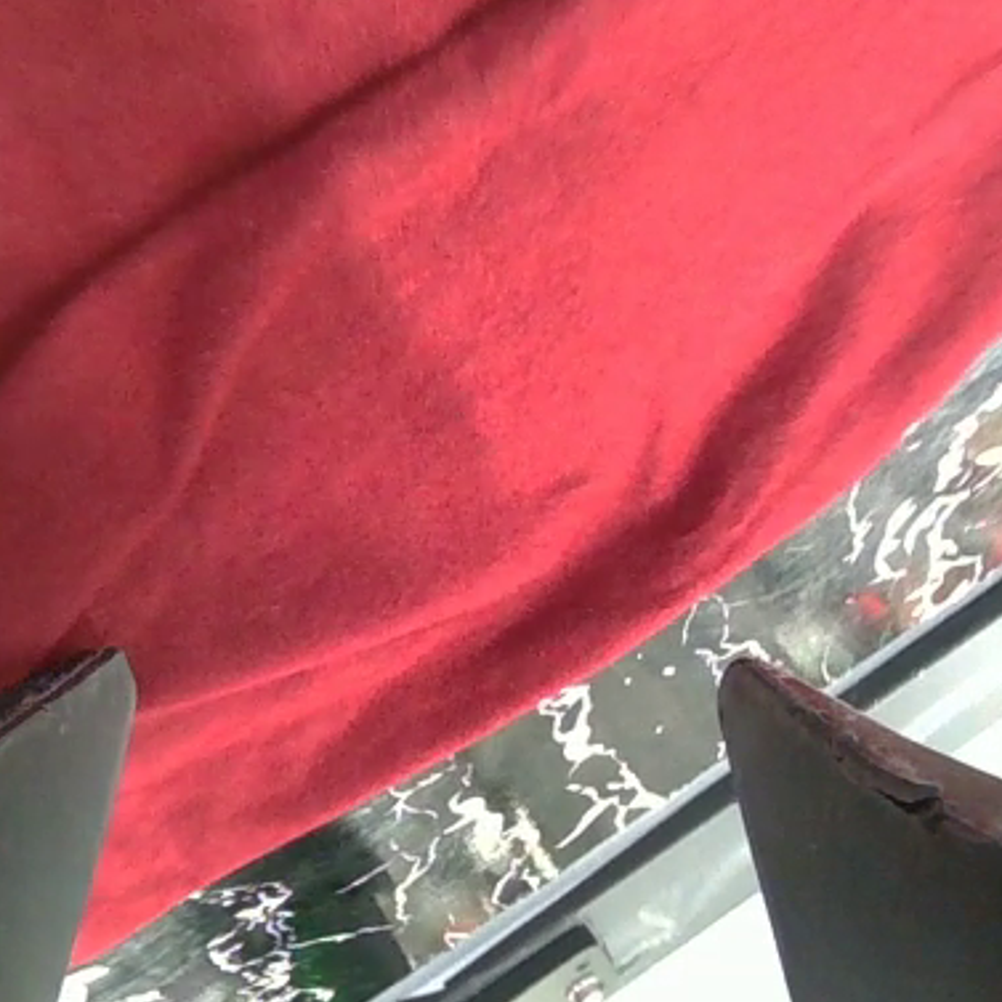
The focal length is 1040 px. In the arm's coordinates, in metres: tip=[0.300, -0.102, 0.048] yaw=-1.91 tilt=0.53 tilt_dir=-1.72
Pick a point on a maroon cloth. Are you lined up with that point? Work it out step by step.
Maroon cloth: pixel (330, 312)
Where the gripper would land: (335, 558)
Error right in the picture ≈ 0.003 m
Error up in the picture ≈ 0.042 m
Picture right, in the arm's axes = (cos(yaw), sin(yaw)) = (cos(-1.91), sin(-1.91)) = (-0.333, -0.943)
Picture up, in the arm's axes = (-sin(yaw), cos(yaw)) = (0.943, -0.333)
Move = error right × picture right + error up × picture up = 0.003 × (-0.333, -0.943) + 0.042 × (0.943, -0.333) = (0.039, -0.017) m
Goal = tip + move = (0.300, -0.102) + (0.039, -0.017) = (0.339, -0.119) m
Length of the move = √(0.039² + (-0.017)²) = 0.043 m
Lined up (within 0.02 m)? 0.043 ≥ 0.02, so no
